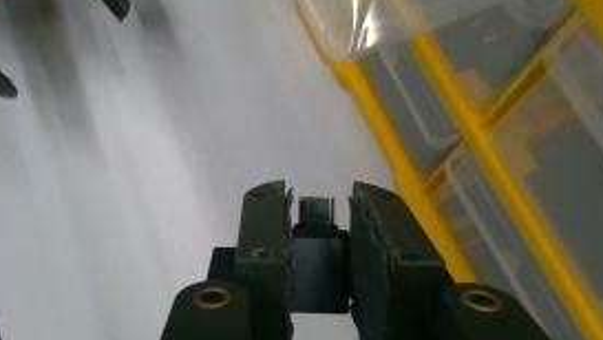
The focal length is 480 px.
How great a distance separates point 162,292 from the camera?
0.32 meters

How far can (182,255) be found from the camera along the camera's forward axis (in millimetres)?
325

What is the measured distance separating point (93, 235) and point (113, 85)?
0.12m

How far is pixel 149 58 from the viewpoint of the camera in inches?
14.95

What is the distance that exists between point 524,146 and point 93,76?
310 millimetres

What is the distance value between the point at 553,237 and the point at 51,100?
34.6 centimetres

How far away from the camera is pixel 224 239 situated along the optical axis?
1.087ft

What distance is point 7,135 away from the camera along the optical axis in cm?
34.7

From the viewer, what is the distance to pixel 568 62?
0.17 metres

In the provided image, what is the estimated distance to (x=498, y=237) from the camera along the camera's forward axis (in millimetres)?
243

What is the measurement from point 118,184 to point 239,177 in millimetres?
88

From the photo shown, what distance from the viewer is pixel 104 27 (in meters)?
0.39

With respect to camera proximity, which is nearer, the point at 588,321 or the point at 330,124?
the point at 588,321

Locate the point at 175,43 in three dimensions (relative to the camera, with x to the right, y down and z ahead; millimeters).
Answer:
(-102, -103, 386)

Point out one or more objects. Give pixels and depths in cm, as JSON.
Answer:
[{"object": "small dark block", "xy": [316, 257], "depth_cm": 9.2}]

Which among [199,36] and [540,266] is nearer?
[540,266]

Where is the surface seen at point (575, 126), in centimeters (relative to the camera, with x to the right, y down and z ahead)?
(10.1, -1.6, 18.5)

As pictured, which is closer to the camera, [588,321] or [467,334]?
[467,334]
